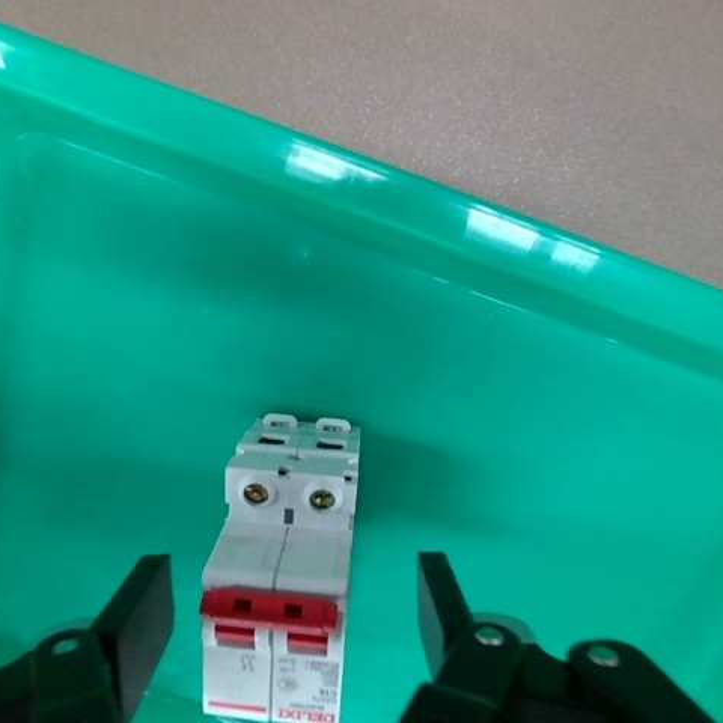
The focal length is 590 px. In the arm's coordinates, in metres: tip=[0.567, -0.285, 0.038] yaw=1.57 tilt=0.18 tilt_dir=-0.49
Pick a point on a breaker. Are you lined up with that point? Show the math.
Breaker: at (280, 600)
Going straight down, the gripper lands at: (293, 576)
Offset right in the picture ≈ 0.001 m
Offset up in the picture ≈ 0.014 m, after correcting for the viewing angle (in raw pixels, the point is below the landing spot)
Picture right, in the arm's axes = (cos(yaw), sin(yaw)) = (cos(1.57), sin(1.57)) = (0.001, 1.000)
Picture up, in the arm's axes = (-sin(yaw), cos(yaw)) = (-1.000, 0.001)
Move = offset right × picture right + offset up × picture up = 0.001 × (0.001, 1.000) + 0.014 × (-1.000, 0.001) = (-0.014, 0.001) m
New position = tip + move = (0.567, -0.285) + (-0.014, 0.001) = (0.553, -0.284) m
Distance to move = √((-0.014)² + 0.001²) = 0.014 m
Lined up (within 0.02 m)? 0.014 < 0.02, so yes
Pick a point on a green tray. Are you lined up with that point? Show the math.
Green tray: at (74, 302)
Going straight down, the gripper lands at: (293, 576)
Offset right in the picture ≈ -0.076 m
Offset up in the picture ≈ 0.071 m
Picture right, in the arm's axes = (cos(yaw), sin(yaw)) = (cos(1.57), sin(1.57)) = (0.001, 1.000)
Picture up, in the arm's axes = (-sin(yaw), cos(yaw)) = (-1.000, 0.001)
Move = offset right × picture right + offset up × picture up = -0.076 × (0.001, 1.000) + 0.071 × (-1.000, 0.001) = (-0.071, -0.076) m
New position = tip + move = (0.567, -0.285) + (-0.071, -0.076) = (0.496, -0.361) m
Distance to move = √((-0.071)² + (-0.076)²) = 0.104 m
Lined up (within 0.02 m)? 0.104 ≥ 0.02, so no
